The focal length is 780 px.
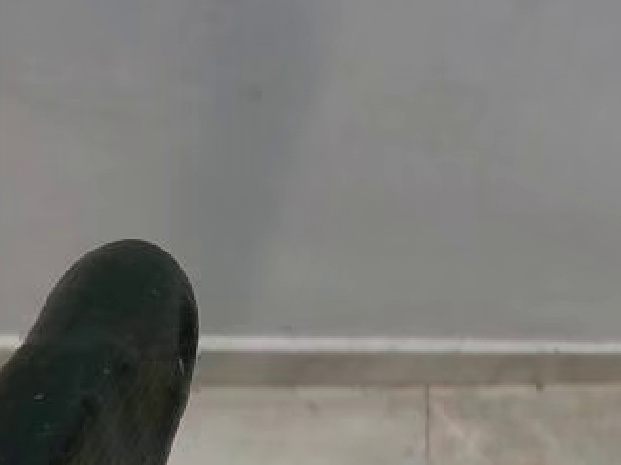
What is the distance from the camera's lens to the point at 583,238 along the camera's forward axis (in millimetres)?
850

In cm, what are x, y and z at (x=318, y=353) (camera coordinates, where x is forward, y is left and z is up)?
(91.8, -1.0, -14.4)

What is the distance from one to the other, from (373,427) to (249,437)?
0.154m

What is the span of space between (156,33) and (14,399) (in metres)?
0.563

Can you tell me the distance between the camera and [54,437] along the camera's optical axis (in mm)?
64

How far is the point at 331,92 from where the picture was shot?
662 millimetres

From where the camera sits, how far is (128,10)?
1.913 ft

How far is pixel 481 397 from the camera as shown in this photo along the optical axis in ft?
3.339

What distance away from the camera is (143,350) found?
0.081m

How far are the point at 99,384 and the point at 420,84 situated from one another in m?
0.622

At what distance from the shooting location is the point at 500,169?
0.755 m

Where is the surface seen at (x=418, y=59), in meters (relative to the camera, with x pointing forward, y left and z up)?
(0.647, -0.091, 0.144)

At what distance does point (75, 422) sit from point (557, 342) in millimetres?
1016

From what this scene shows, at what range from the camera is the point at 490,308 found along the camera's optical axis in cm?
92.6

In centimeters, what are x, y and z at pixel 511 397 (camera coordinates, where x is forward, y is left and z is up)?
(102.9, -27.5, -22.6)

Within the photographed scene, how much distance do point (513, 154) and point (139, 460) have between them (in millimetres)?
703

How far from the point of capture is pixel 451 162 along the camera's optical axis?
740mm

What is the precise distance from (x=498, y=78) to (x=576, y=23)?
7.9 centimetres
